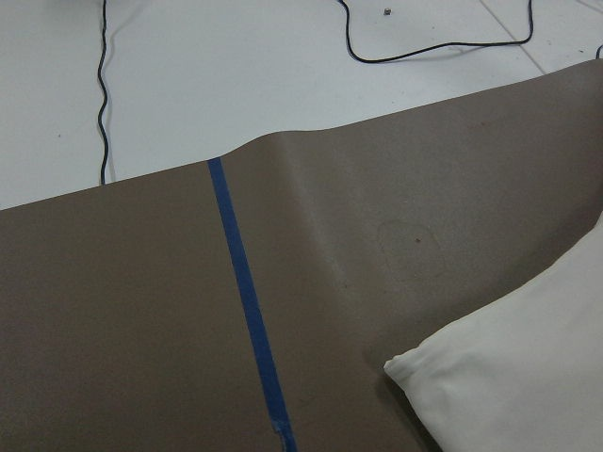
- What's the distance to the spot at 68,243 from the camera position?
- It's about 30.9 cm away.
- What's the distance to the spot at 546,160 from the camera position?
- Estimated at 33.3 cm.
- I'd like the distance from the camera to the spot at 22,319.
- I'd estimate 28.1 cm.
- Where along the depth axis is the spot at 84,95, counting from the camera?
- Roughly 53.7 cm.
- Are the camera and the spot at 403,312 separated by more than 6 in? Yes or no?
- yes
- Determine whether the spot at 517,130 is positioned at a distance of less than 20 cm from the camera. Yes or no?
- no
